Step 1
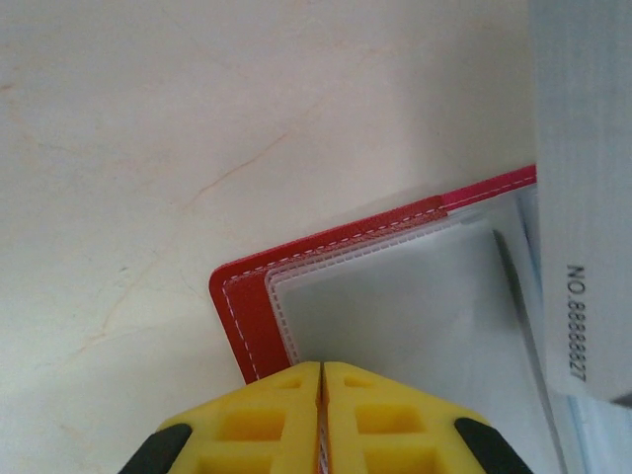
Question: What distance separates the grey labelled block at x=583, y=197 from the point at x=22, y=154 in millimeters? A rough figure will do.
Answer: 109 millimetres

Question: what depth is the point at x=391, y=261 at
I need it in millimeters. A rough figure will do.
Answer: 93 millimetres

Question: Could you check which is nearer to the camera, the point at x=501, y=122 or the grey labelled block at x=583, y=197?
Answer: The grey labelled block at x=583, y=197

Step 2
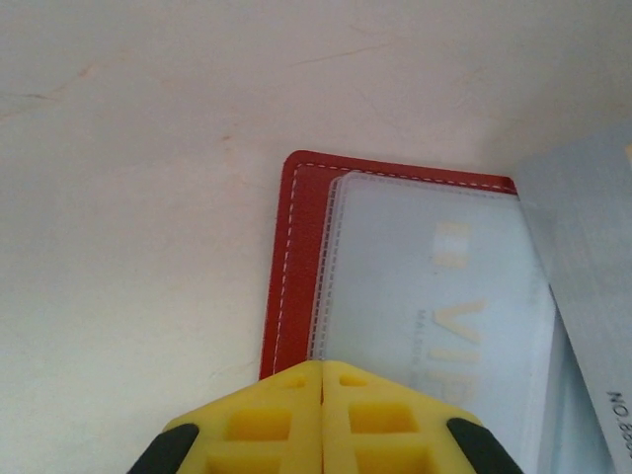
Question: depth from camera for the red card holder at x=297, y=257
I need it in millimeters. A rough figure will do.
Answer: 97 millimetres

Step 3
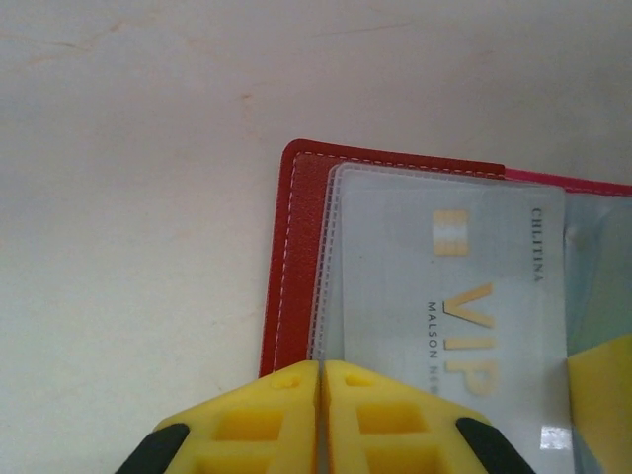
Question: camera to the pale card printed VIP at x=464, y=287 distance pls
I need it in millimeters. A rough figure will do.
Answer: 93 millimetres

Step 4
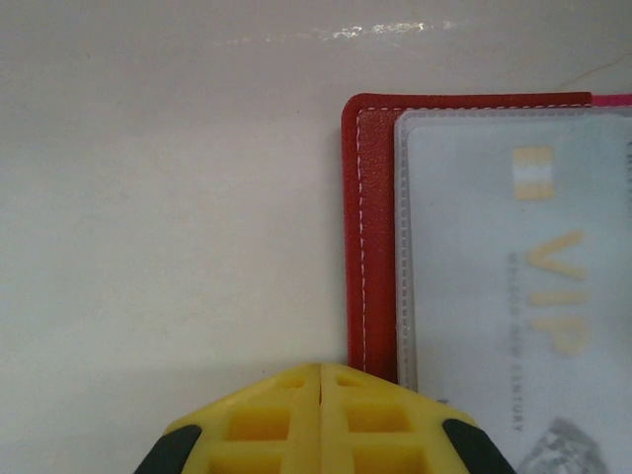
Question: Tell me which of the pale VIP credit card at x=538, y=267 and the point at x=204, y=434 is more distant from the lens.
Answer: The pale VIP credit card at x=538, y=267

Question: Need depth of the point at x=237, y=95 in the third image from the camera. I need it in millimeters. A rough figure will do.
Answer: 109 millimetres

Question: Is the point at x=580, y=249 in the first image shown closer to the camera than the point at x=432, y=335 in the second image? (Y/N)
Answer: Y

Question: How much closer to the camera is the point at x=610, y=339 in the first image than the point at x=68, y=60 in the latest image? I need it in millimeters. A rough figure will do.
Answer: 21 millimetres

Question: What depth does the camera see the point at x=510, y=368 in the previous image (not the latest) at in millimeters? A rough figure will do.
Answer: 92 millimetres

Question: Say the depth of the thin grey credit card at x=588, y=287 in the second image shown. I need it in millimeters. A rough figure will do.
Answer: 87 millimetres

